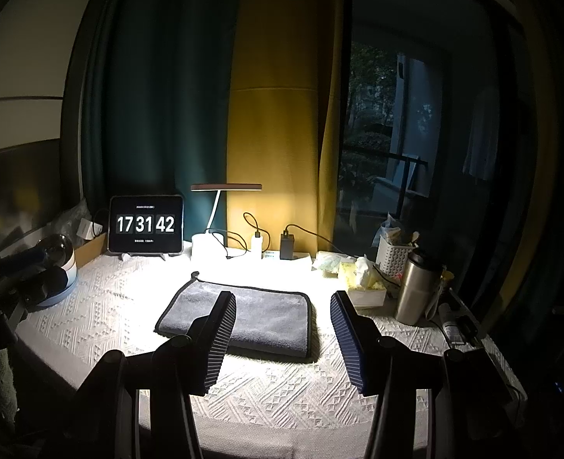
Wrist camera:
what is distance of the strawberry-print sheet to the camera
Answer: There isn't a strawberry-print sheet in this view.
Where in the image do you see a white basket, and how far from the camera (in mm)?
Answer: (397, 254), 609 mm
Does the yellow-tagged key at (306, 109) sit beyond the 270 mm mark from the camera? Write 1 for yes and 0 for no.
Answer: This image doesn't seem to have a yellow-tagged key in it.
depth of the towel at (263, 312)
Answer: approx. 482 mm
